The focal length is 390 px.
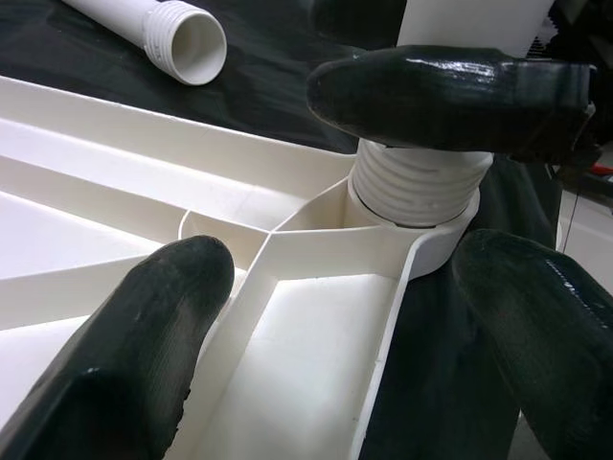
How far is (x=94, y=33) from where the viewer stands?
30.1 cm

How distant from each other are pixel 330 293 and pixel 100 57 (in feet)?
0.848

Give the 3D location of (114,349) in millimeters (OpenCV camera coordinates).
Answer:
(-30, 18, 57)

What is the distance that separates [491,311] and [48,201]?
0.672 ft

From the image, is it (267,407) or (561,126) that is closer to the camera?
(561,126)

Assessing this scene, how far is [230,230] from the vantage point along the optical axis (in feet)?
0.508

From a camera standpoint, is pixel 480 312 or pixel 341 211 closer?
pixel 480 312

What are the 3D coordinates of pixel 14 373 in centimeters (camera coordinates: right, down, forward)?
(-10.3, 5.1, 13.2)

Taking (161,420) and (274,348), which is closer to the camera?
(161,420)

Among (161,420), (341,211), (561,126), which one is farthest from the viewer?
(341,211)

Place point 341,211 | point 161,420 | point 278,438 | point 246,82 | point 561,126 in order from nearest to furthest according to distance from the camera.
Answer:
point 161,420 → point 561,126 → point 278,438 → point 341,211 → point 246,82

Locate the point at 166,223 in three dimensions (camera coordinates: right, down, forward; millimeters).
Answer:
(-63, -1, 166)

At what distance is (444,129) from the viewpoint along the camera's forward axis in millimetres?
92

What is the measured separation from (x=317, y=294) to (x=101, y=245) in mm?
100

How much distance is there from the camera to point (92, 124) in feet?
0.742

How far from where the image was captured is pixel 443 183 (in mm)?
136

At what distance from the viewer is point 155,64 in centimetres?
26.9

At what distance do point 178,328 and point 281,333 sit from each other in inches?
3.36

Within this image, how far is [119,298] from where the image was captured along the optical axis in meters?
0.066

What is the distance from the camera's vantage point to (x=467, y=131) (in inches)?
3.58

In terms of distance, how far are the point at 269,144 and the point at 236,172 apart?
1.14 inches

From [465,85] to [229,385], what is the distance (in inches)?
4.67

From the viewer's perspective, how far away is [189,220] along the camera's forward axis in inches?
6.20
